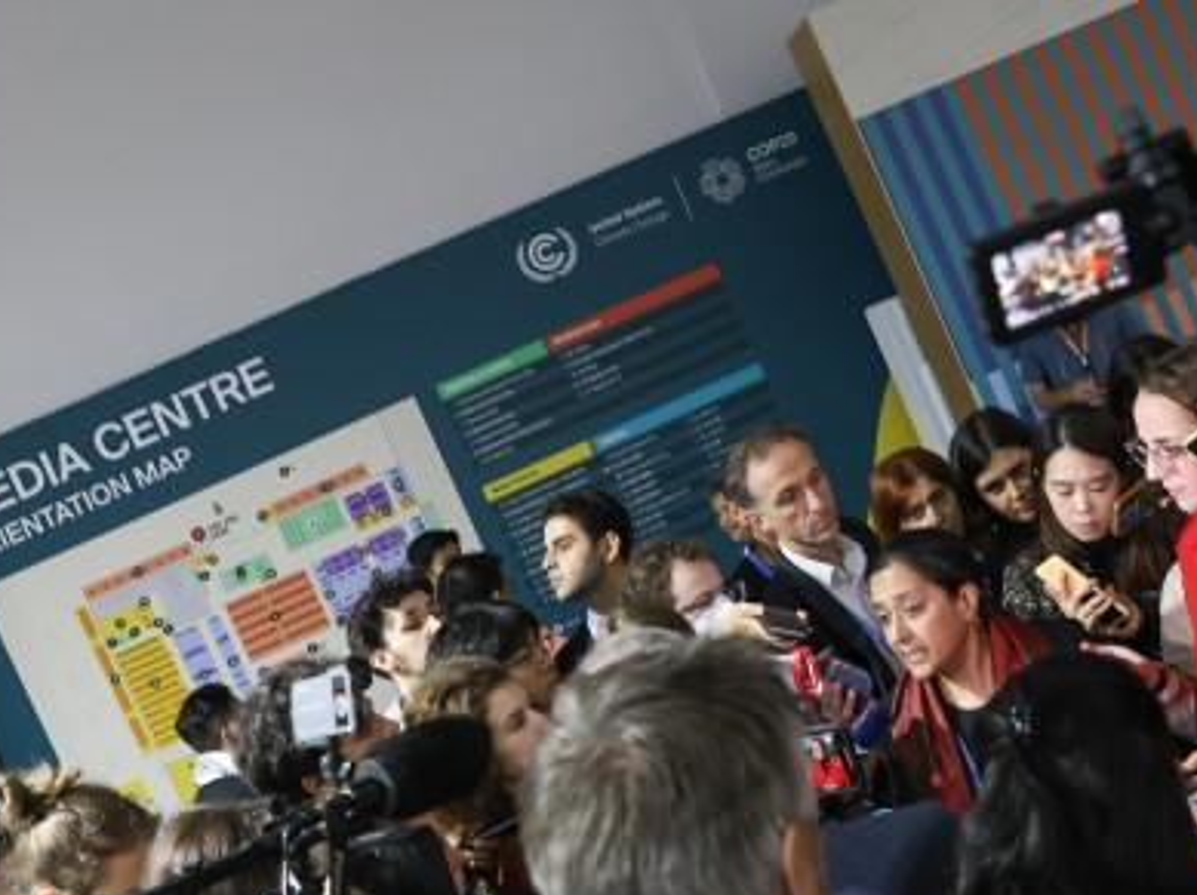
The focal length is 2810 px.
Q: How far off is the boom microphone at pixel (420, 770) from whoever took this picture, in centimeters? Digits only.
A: 307.0
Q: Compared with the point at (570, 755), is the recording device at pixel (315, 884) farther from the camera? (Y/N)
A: Y
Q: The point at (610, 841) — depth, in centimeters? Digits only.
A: 252.3
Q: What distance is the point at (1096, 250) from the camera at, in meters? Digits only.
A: 2.595
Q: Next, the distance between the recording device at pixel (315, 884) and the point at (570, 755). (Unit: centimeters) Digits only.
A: 55.4
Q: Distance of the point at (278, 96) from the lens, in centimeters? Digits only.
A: 600.1
